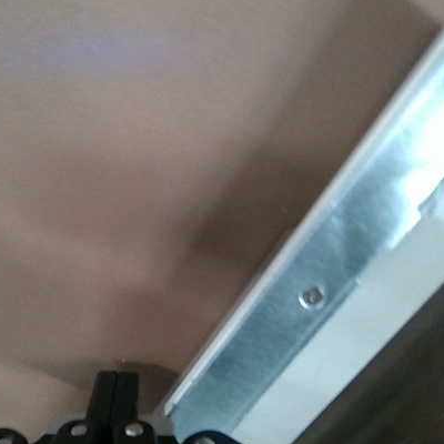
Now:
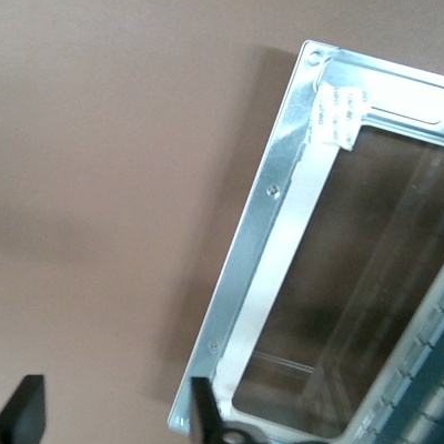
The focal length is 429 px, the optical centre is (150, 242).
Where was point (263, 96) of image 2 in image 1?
[329, 77]
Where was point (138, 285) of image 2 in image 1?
out of view
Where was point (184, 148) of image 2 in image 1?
[134, 149]
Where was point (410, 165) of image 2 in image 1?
out of view
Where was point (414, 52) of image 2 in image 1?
out of view
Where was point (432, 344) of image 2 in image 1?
out of view
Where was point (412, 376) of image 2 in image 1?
out of view
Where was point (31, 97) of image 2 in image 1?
out of view
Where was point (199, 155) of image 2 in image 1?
[161, 173]
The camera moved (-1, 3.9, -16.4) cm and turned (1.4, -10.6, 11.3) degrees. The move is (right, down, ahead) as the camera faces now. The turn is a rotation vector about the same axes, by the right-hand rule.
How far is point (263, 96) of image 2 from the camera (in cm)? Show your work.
Same point in image 1: (329, 77)
Lens distortion: small
With the camera's turn undone = (329, 77) rotated by (-1.4, 10.6, -11.3) degrees = (388, 31)
Disparity in x = 388 − 263 = 125 px
Pixels from centre = 388 − 150 = 238 px
Depth = (focal length × move right − pixels from centre × move ahead) ÷ disparity = (429 × (-1) − 238 × (-16.4)) ÷ 125 = (-429 − (-3903.2)) ÷ 125 = 3474.2 ÷ 125 = 27.8 cm
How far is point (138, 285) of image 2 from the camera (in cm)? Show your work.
Same point in image 1: out of view, so can't triangulate
Depth ≈ 34.0 cm
